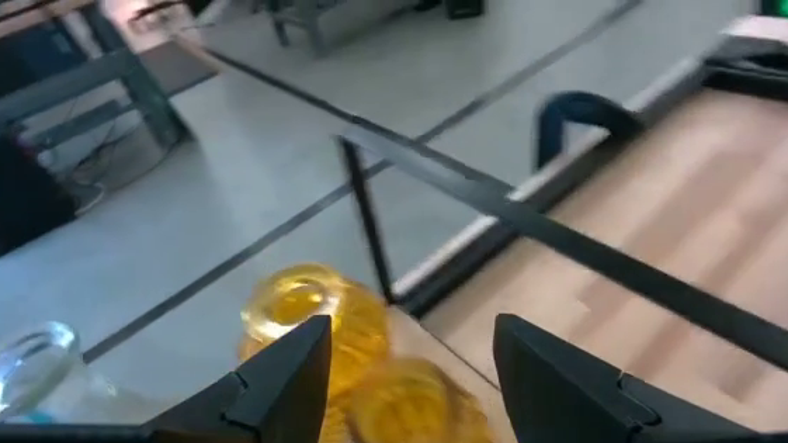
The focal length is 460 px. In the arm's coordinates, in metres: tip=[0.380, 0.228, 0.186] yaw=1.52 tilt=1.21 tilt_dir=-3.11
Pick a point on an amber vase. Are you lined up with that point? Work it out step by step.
Amber vase: pixel (409, 414)
Spot straight below the gripper: below the image
Gap right in the image ≈ -0.011 m
Gap up in the image ≈ 0.009 m
Image right, in the arm's axes = (cos(yaw), sin(yaw)) = (cos(1.52), sin(1.52)) = (0.051, 0.999)
Image up, in the arm's axes = (-sin(yaw), cos(yaw)) = (-0.999, 0.051)
Move = gap right * image right + gap up * image up = -0.011 * (0.051, 0.999) + 0.009 * (-0.999, 0.051) = (-0.010, -0.011) m
Target = tip + move = (0.380, 0.228) + (-0.010, -0.011) = (0.370, 0.217) m
Length of the move = sqrt((-0.010)^2 + (-0.011)^2) = 0.015 m
Lined up (within 0.02 m)? 0.015 < 0.02, so yes
